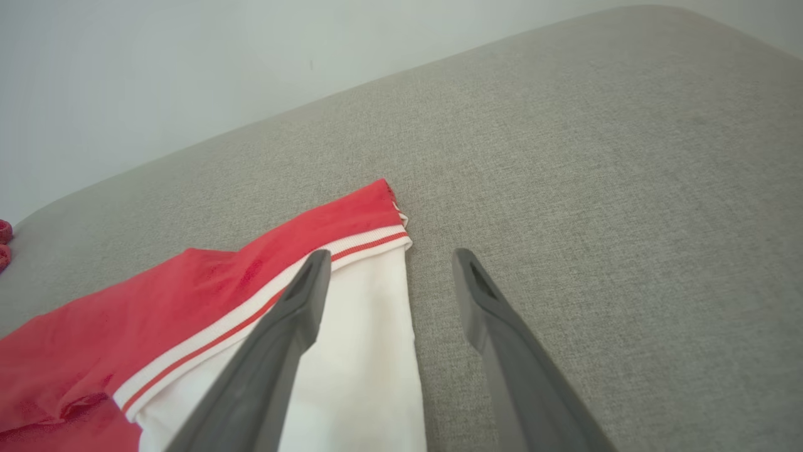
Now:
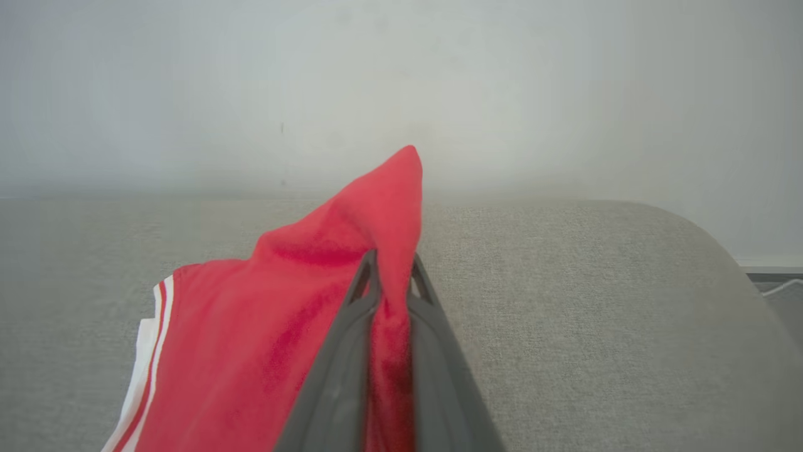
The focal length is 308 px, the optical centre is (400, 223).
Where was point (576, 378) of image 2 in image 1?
[651, 69]
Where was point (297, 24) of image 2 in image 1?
out of view
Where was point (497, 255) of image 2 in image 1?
[562, 43]
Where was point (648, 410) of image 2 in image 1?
[723, 69]
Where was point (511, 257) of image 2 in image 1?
[574, 40]
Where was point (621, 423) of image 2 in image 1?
[699, 78]
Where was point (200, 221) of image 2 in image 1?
[340, 99]
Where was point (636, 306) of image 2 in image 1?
[694, 32]
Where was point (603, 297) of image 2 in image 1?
[662, 35]
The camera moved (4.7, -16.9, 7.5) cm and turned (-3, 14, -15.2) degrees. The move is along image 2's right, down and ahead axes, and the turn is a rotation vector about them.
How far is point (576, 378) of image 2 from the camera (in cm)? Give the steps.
In image 1: (651, 69)
Lens distortion: too large to triangulate
Depth by eye ≈ 17.6 cm
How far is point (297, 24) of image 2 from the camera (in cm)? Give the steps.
In image 1: out of view, so can't triangulate
Depth by eye ≈ 29.2 cm
